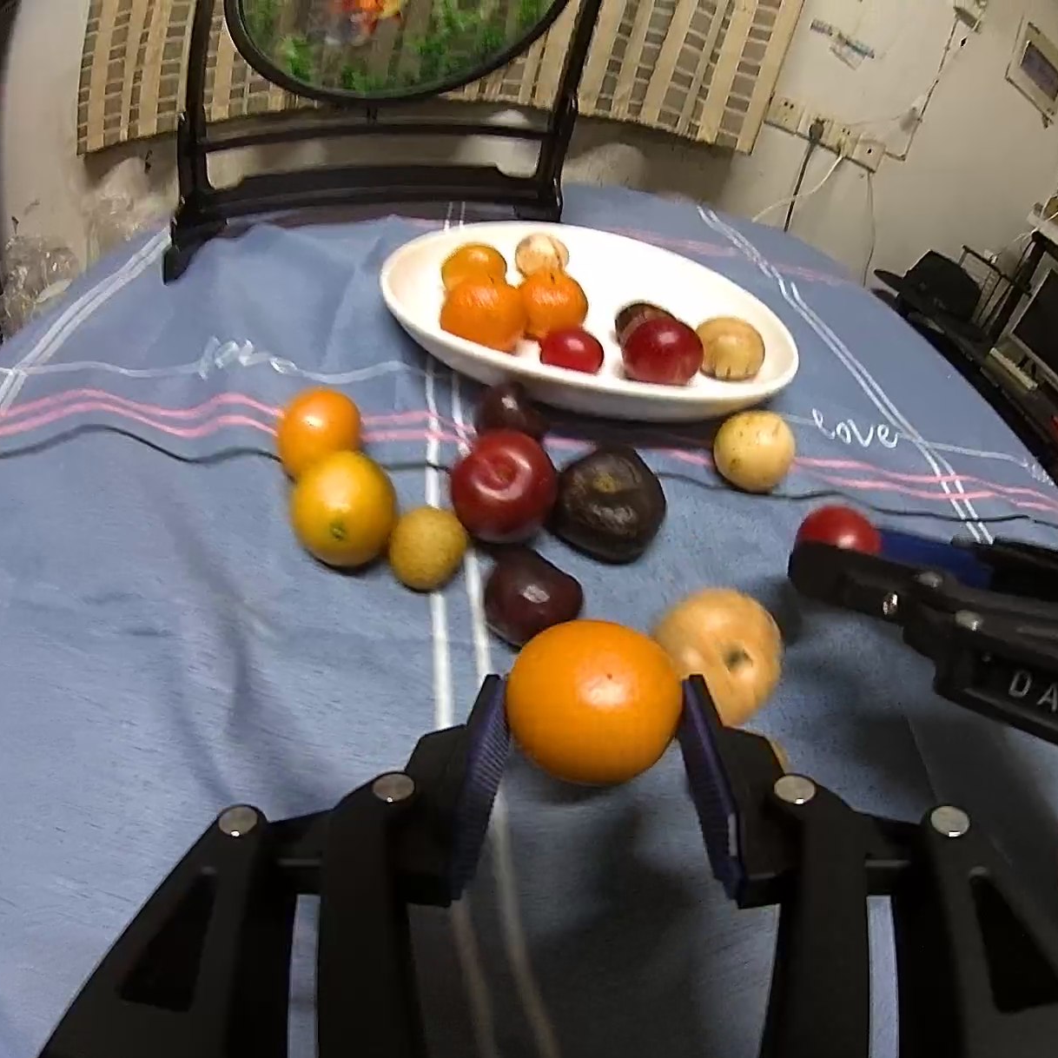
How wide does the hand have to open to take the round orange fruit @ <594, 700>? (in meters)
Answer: 0.038
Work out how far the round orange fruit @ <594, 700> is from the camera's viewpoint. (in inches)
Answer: 4.1
